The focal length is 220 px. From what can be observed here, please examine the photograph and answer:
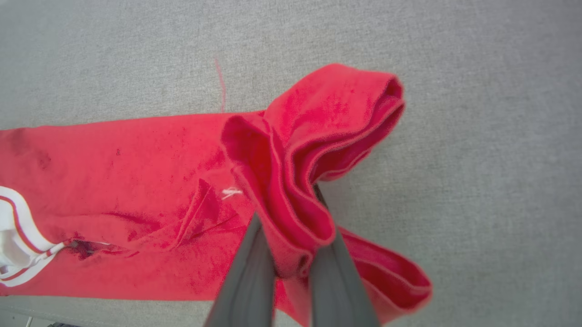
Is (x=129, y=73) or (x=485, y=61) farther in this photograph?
(x=129, y=73)

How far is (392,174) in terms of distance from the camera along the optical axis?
150 mm

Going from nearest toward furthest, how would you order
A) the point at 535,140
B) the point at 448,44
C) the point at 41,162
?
the point at 535,140
the point at 448,44
the point at 41,162

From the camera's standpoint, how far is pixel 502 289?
0.437ft

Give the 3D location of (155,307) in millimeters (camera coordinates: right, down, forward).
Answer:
(-109, 118, 176)

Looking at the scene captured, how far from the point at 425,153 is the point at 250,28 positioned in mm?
171

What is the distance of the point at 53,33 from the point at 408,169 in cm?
42.4

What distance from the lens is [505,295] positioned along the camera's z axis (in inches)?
5.23

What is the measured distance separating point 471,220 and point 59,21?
480mm

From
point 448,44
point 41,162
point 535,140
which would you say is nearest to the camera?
point 535,140

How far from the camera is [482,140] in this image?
0.473 feet

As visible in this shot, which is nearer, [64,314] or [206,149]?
[206,149]

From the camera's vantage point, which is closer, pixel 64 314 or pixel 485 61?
pixel 485 61

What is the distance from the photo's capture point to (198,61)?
0.193m

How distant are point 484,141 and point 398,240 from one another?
3.42 inches

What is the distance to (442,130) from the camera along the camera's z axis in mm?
149

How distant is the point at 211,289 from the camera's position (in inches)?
6.01

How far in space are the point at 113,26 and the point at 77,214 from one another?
19.8 centimetres

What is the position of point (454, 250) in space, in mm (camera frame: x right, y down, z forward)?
(106, 57, 139)

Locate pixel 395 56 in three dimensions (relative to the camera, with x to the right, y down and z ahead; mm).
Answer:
(79, -79, 163)

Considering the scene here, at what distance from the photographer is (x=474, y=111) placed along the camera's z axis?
14.8cm

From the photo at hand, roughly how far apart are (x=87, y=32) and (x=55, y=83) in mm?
68

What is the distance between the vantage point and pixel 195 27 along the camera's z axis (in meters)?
0.203
